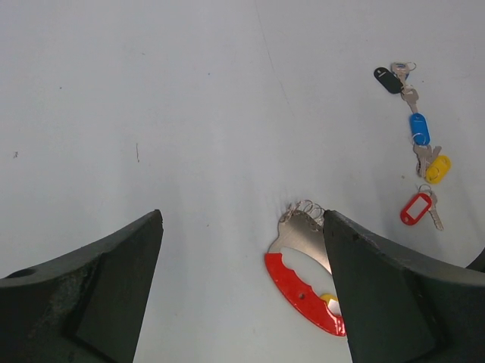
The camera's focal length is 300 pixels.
In pixel coordinates where y counts downward from the top row, which of the red-tagged key at <418, 206> or the blue-tagged key at <420, 132> has the smaller y value?
=> The blue-tagged key.
To approach the blue-tagged key at <420, 132> from its side facing toward the gripper, should you come in from the left or right, in the camera's view?
=> Left.
